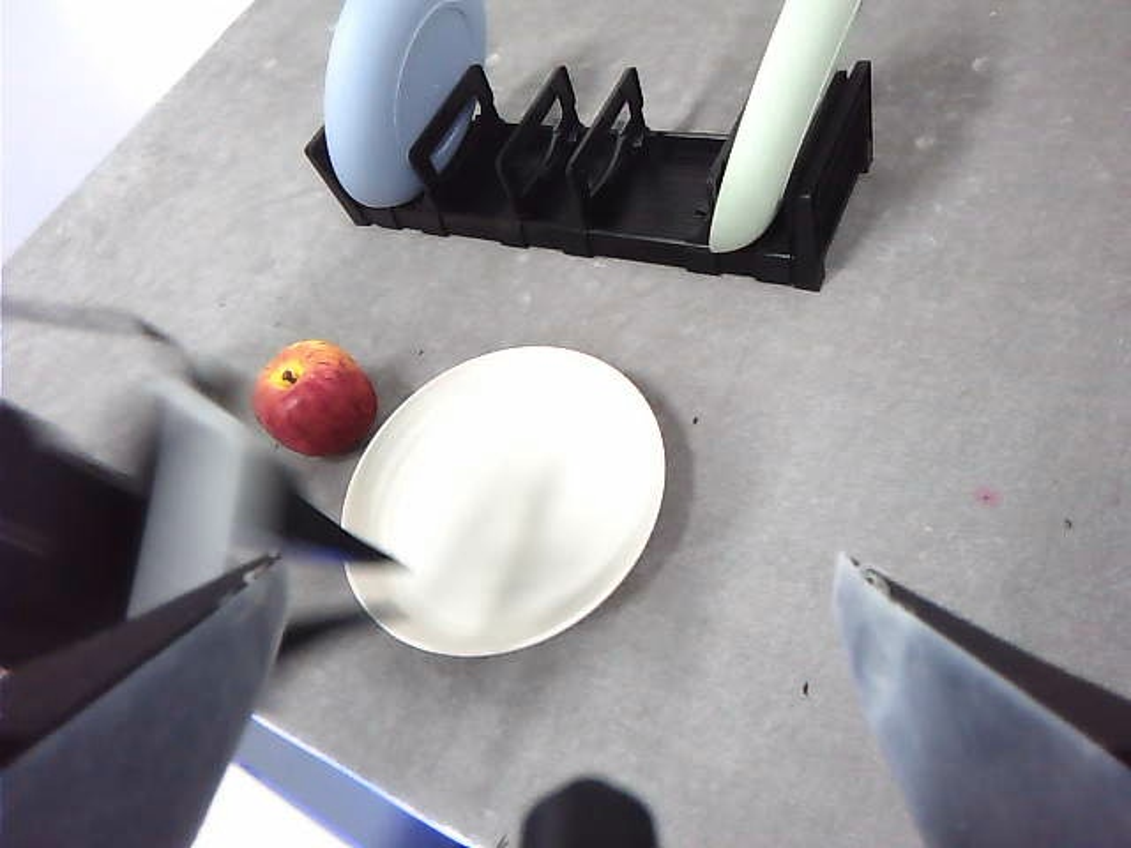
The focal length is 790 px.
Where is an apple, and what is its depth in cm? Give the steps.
Position in the image: (315, 398)
Endpoints: (276, 440), (356, 360)
Span in the image = sqrt((356 - 276)^2 + (440 - 360)^2) = 113 px
Actual span ≈ 7.2 cm
Depth = focal length * actual span / span in the image = 790 * 7.2 / 113 = 50.3 cm
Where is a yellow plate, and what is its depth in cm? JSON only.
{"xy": [515, 497], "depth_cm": 48.4}
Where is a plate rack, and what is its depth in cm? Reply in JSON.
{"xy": [601, 177], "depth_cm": 57.8}
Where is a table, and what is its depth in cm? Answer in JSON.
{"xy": [919, 407], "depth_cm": 43.5}
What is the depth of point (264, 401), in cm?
50.7
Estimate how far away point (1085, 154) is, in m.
0.490
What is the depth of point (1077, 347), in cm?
42.6
